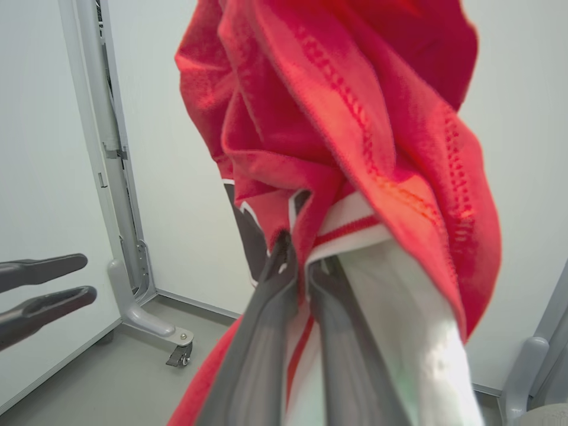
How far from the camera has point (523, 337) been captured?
1.713 feet

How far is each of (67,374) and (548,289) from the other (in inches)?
43.57

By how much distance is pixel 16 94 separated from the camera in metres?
0.521

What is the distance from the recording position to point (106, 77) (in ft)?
2.285

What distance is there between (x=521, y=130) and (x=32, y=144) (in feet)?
2.822

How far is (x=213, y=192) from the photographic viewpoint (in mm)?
720

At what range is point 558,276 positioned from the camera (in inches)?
18.61

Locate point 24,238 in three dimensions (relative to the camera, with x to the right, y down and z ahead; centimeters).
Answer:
(-50.6, 4.9, 55.9)

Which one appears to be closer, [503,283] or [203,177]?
[503,283]

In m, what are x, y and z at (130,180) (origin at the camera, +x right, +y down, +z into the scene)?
(-0.423, -0.088, 0.813)

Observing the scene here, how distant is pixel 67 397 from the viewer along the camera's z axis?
2.130 ft

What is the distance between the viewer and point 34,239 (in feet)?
1.881

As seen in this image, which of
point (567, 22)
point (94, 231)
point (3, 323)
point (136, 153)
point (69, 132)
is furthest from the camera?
point (136, 153)

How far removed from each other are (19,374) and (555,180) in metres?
1.073

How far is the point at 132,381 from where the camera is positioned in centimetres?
69.7

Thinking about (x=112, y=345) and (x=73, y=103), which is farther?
(x=112, y=345)

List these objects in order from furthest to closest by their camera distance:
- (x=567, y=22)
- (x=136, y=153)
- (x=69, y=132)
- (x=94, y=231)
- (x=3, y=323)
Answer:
(x=136, y=153)
(x=94, y=231)
(x=69, y=132)
(x=567, y=22)
(x=3, y=323)

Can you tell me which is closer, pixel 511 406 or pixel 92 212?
pixel 511 406

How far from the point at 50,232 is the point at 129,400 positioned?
16.67 inches

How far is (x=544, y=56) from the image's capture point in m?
0.402

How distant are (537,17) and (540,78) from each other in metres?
0.082

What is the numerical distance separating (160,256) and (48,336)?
329 millimetres

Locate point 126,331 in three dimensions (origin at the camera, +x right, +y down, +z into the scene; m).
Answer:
(-0.481, 0.363, 0.863)
